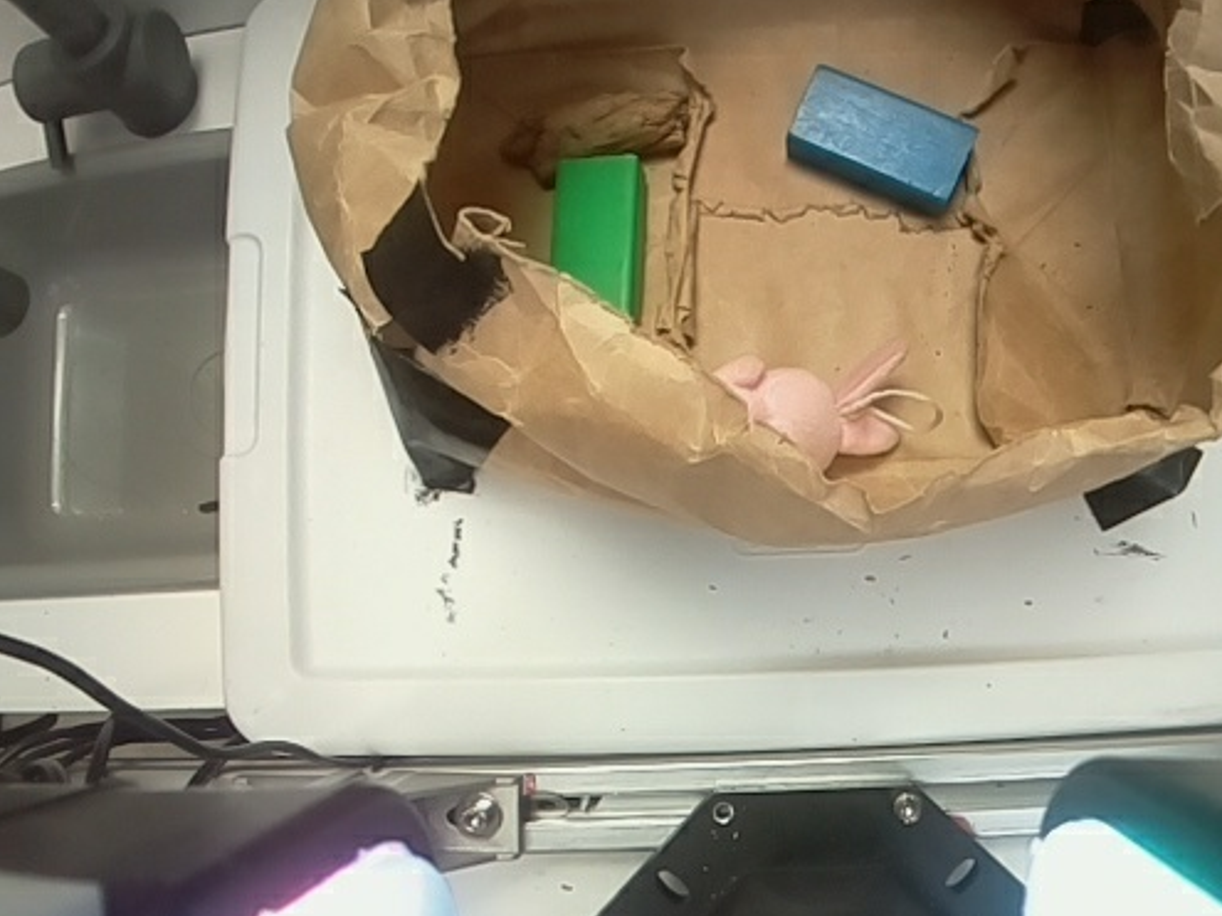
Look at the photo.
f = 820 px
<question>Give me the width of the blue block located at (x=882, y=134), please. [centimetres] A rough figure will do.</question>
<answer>3 centimetres</answer>
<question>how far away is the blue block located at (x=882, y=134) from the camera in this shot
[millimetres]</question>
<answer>281 millimetres</answer>
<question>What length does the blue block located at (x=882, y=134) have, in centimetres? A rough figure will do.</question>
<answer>6 centimetres</answer>
